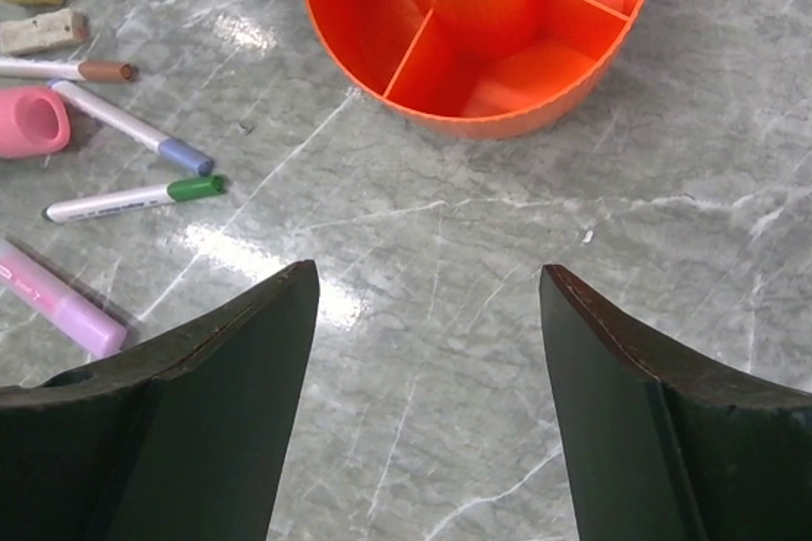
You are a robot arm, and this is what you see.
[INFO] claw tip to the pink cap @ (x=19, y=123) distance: 12.5in
